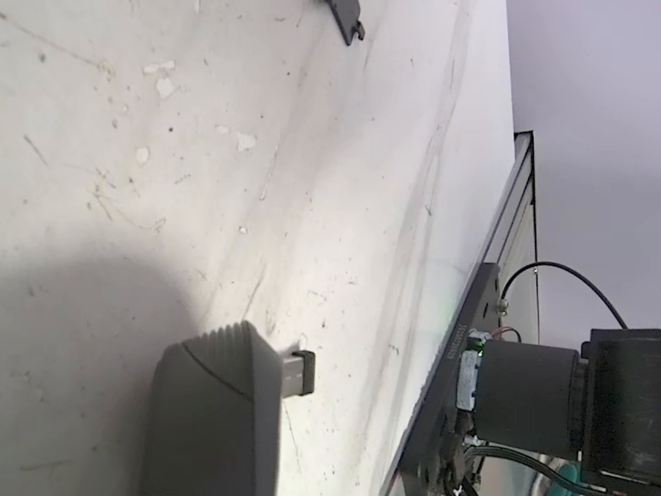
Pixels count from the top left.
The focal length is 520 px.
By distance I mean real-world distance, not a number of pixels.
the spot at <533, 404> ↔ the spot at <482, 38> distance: 247 millimeters.
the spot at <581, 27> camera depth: 531 millimeters.
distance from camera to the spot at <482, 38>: 425 millimeters.
